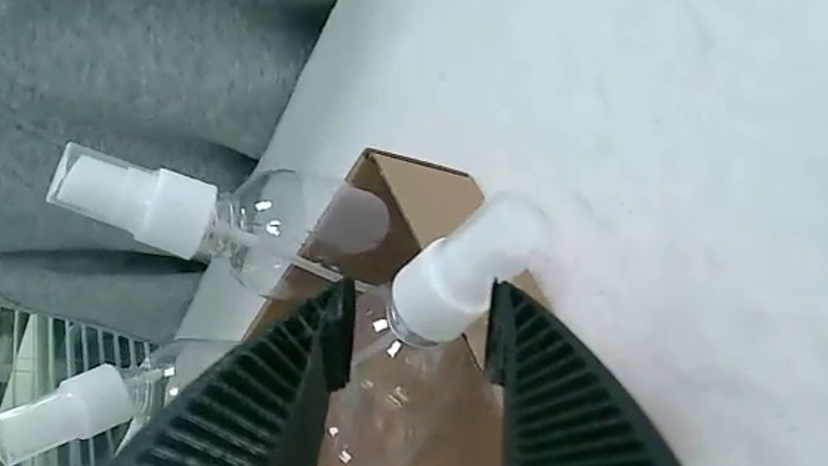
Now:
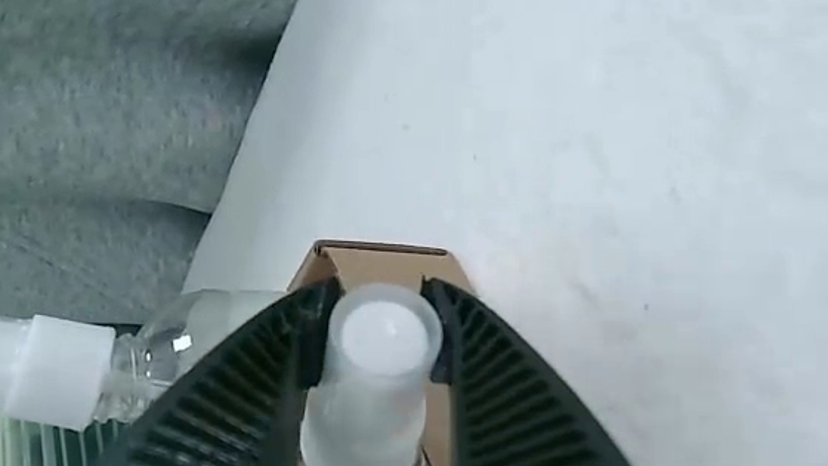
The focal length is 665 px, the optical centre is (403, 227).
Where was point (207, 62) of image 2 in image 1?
[271, 20]
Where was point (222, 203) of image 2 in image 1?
[270, 149]
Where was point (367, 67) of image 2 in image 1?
[412, 26]
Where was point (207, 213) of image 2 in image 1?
[255, 159]
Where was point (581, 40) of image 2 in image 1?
[588, 1]
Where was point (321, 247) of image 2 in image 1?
[369, 153]
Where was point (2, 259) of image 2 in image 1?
hidden
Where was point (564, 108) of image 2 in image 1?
[571, 54]
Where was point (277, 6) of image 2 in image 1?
out of view
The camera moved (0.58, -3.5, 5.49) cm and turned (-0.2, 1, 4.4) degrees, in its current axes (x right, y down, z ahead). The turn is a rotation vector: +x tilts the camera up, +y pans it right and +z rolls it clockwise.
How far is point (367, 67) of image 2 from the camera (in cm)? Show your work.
In image 1: (412, 26)
Lens distortion: small
Without the rotation = (412, 26) rotated by (0.2, -1, -4.4) degrees = (385, 24)
Shift in y = 24 - 67 = -43 px
Pixels from centre = 24 - 227 = -203 px
Depth = (focal length × move down - pixels from centre × move ahead) / shift = (665 × (-3.5) - (-203) × 5.49) / (-43) = (-2327.5 - (-1114.47)) / (-43) = -1213.03 / (-43) = 28.2 cm
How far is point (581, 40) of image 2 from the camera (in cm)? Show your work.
In image 1: (588, 1)
Lens distortion: small
Without the rotation = (588, 1) rotated by (0.2, -1, -4.4) degrees = (558, -14)
Shift in y = -14 - 40 = -54 px
Pixels from centre = -14 - 227 = -241 px
Depth = (focal length × move down - pixels from centre × move ahead) / shift = (665 × (-3.5) - (-241) × 5.49) / (-54) = (-2327.5 - (-1323.09)) / (-54) = -1004.41 / (-54) = 18.6 cm
